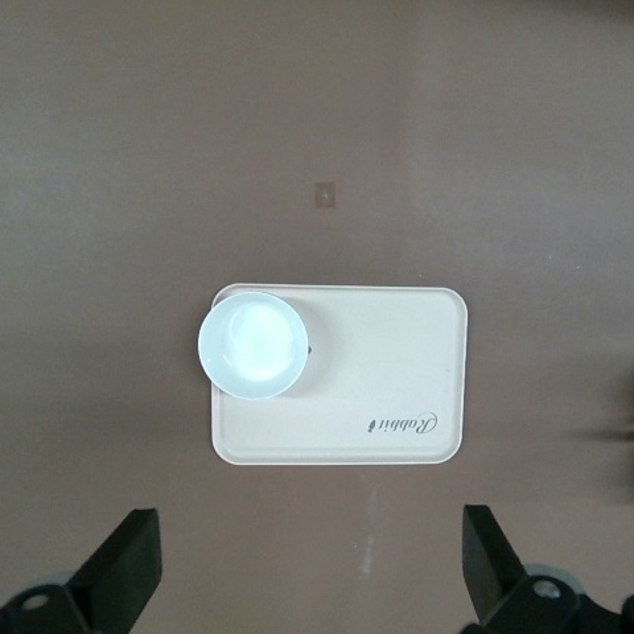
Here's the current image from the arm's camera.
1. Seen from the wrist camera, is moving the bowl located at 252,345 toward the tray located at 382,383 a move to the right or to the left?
Right
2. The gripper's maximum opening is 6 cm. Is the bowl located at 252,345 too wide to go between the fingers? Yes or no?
Yes
